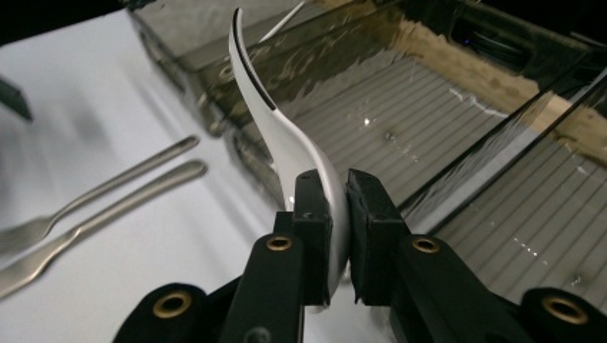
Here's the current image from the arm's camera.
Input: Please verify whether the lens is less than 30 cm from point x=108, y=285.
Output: yes
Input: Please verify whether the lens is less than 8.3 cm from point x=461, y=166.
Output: no
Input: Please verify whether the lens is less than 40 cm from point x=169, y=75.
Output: yes
